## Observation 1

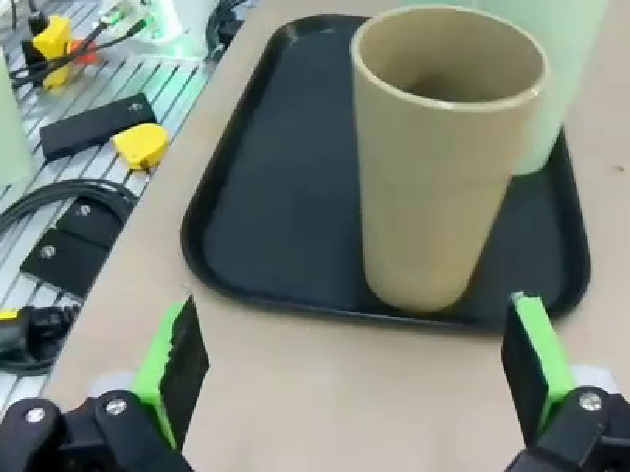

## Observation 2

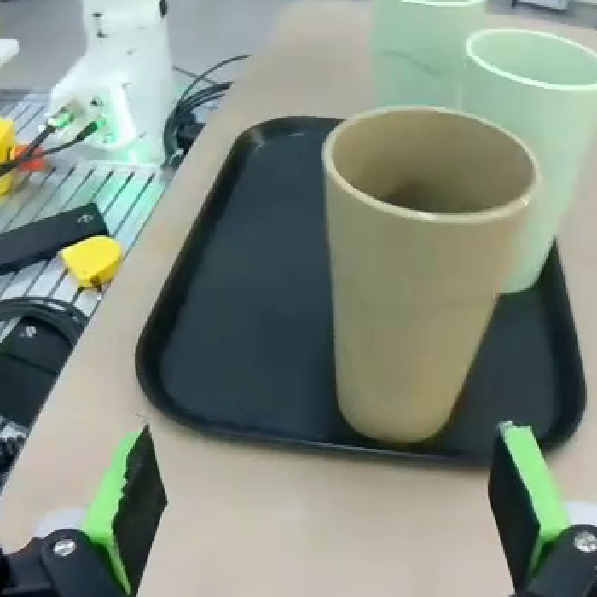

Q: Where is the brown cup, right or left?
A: right
